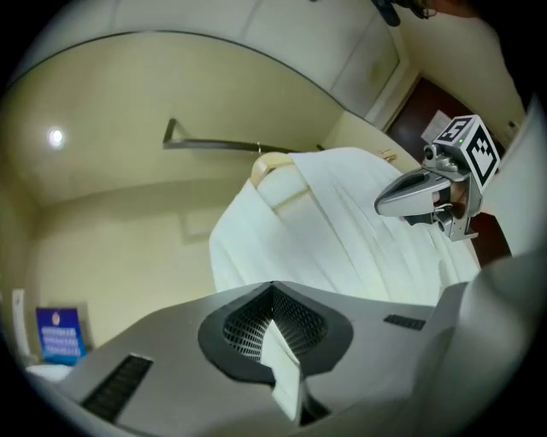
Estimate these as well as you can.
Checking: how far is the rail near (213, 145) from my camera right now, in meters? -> Around 0.291 m.
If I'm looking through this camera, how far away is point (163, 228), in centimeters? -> 37.2 cm or so.
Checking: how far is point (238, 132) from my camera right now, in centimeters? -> Approximately 46.1 cm.
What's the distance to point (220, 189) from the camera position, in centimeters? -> Estimated at 58.5 cm.
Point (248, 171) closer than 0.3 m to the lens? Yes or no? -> no
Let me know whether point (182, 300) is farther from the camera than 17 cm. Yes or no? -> yes
